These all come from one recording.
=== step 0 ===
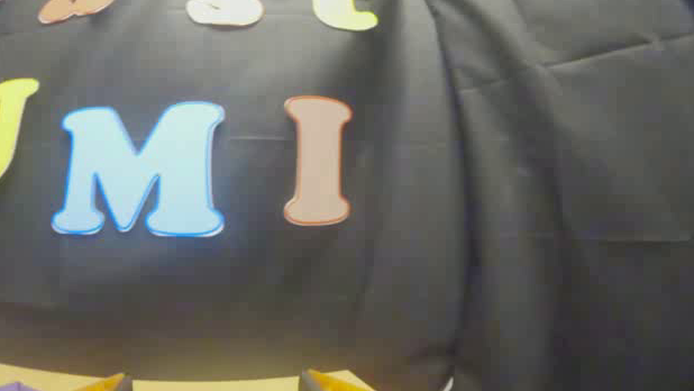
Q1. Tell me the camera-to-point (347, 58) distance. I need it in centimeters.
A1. 86.3

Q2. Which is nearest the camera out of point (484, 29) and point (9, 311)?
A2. point (9, 311)

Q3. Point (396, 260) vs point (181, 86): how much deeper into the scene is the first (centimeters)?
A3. 12.5

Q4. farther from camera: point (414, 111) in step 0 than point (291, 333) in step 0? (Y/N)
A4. Y

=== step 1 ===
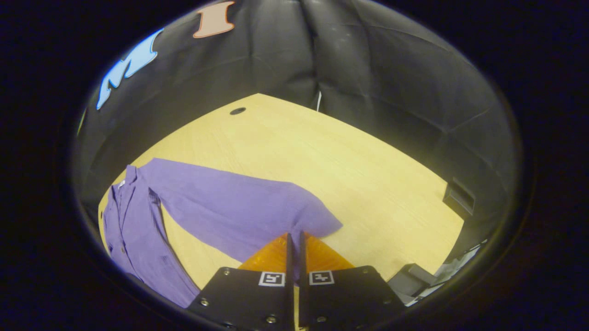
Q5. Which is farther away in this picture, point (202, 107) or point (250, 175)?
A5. point (202, 107)

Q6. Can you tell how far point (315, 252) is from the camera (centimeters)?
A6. 10.0

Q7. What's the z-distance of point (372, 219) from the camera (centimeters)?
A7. 15.0

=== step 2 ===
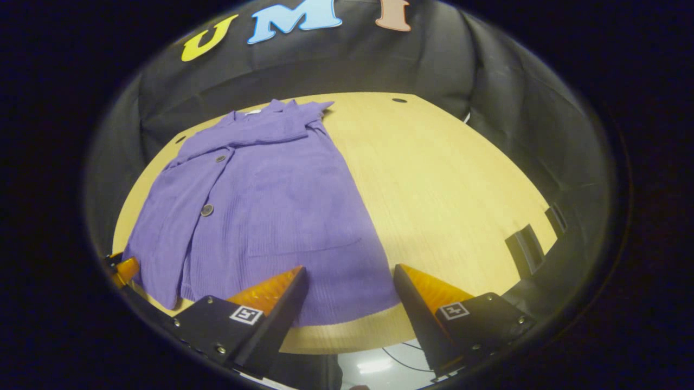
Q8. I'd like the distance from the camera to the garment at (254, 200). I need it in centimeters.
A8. 19.2

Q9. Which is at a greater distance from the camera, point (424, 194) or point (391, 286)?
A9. point (424, 194)

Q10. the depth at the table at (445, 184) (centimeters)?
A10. 22.1

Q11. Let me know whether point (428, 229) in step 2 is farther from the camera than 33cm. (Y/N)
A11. N

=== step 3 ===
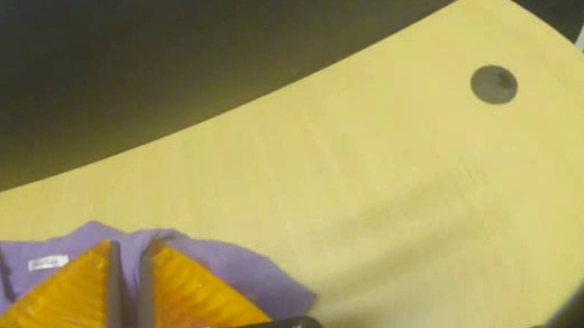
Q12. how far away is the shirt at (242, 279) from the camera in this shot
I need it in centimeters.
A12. 26.3

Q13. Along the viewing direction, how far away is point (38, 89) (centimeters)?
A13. 28.8

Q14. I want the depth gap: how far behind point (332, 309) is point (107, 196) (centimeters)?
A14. 10.8

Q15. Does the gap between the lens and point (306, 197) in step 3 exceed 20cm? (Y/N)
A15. Y

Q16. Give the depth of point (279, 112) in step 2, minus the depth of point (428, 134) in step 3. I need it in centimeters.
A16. 6.1

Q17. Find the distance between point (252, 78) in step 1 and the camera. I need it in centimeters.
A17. 46.5

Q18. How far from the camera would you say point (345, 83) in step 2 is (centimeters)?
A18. 52.6

